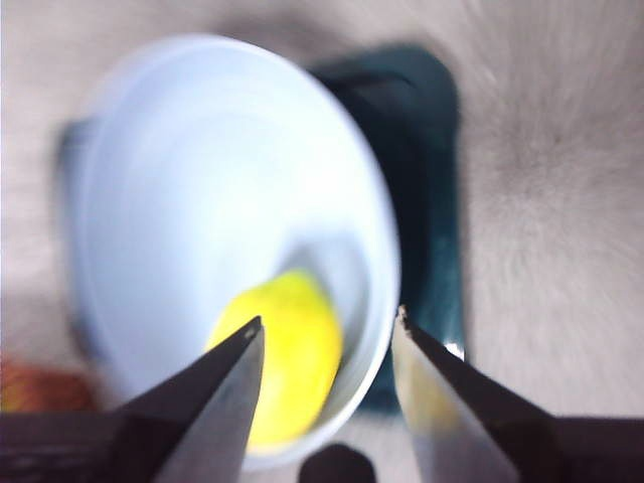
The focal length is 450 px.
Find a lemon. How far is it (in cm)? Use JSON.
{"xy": [287, 352], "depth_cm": 17.2}
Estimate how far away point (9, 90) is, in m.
0.335
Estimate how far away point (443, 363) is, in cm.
10.0
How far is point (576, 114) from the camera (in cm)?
15.8
